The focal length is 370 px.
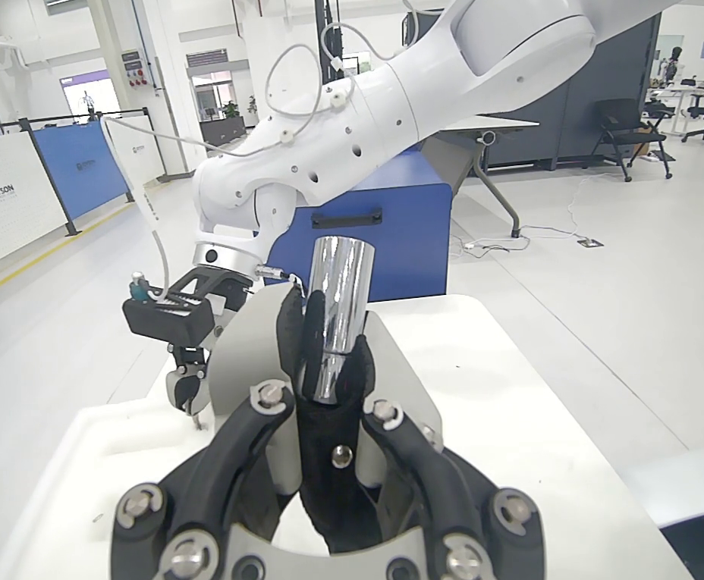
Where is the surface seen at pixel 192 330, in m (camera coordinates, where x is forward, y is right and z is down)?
(0.279, -0.127, 0.032)

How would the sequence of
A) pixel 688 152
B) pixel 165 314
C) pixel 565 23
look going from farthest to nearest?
1. pixel 688 152
2. pixel 565 23
3. pixel 165 314

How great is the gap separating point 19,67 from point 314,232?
7.280m

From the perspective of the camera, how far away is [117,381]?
1.531 metres

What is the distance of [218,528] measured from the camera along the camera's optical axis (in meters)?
0.062

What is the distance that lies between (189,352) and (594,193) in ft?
13.203

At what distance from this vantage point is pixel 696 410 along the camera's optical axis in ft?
3.991

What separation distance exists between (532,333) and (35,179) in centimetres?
452.2

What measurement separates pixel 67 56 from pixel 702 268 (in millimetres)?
7742

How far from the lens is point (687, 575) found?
0.904ft

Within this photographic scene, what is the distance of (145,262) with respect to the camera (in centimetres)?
281.6

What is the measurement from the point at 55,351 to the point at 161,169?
15.645 feet

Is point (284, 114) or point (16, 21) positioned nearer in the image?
point (284, 114)

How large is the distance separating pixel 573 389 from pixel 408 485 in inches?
61.17

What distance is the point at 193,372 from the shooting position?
36.5 cm

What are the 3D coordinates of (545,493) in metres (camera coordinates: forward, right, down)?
(0.364, 0.202, 0.210)

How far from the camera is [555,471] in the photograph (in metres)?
0.386

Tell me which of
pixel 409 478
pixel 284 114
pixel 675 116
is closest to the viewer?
pixel 409 478

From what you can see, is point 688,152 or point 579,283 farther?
point 688,152

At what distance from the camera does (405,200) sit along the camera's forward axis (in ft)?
2.392

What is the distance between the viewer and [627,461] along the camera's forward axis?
3.506 feet

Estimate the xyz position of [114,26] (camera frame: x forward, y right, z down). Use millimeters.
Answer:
(4516, -3051, -3413)

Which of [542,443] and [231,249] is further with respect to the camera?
[542,443]
